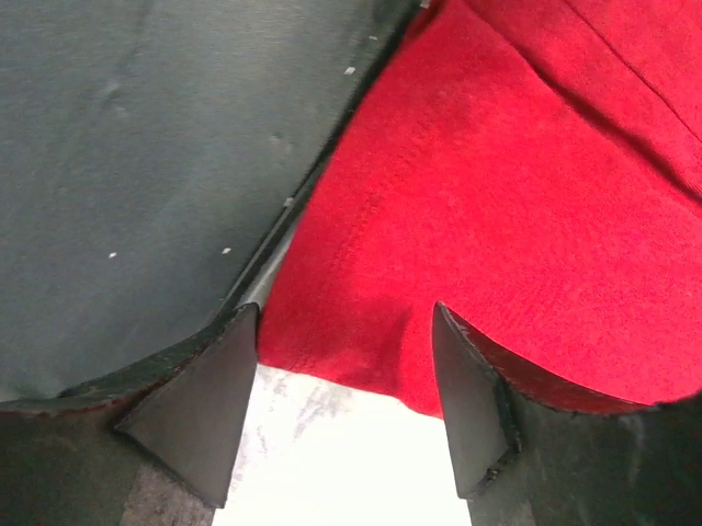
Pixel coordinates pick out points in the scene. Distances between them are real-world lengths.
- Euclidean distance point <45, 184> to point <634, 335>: 24cm
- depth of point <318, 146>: 14cm
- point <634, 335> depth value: 19cm
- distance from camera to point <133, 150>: 13cm
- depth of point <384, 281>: 16cm
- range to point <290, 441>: 18cm
